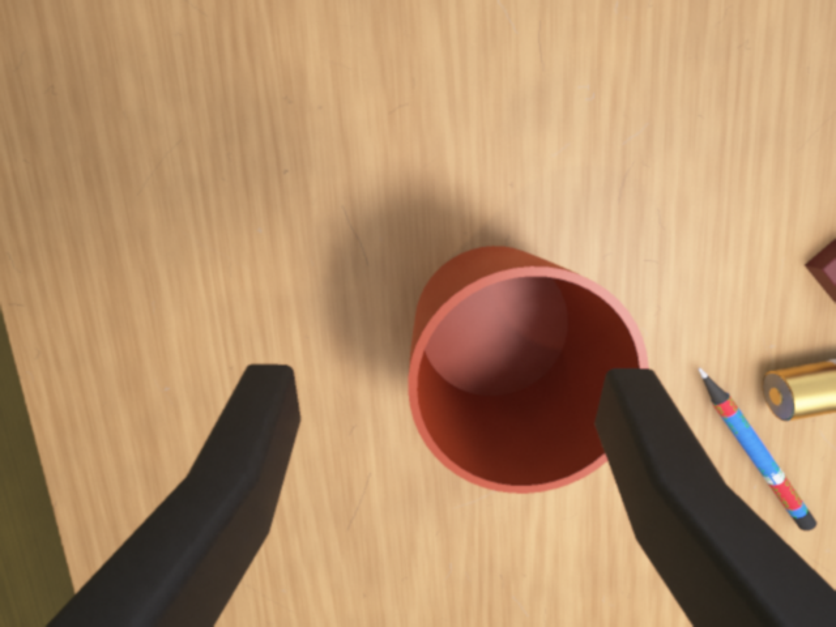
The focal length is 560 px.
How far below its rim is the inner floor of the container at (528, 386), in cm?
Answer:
Roughly 8 centimeters
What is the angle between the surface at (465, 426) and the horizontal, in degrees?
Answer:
Roughly 87°
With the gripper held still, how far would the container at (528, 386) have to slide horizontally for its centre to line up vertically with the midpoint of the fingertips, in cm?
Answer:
Roughly 5 centimeters
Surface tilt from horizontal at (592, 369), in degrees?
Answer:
Roughly 87°
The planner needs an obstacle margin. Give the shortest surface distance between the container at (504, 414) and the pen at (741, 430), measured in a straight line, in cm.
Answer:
Roughly 7 centimeters
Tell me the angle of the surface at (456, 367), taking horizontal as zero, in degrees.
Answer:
Roughly 0°
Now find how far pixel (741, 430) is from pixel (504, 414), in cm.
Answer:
Roughly 13 centimeters
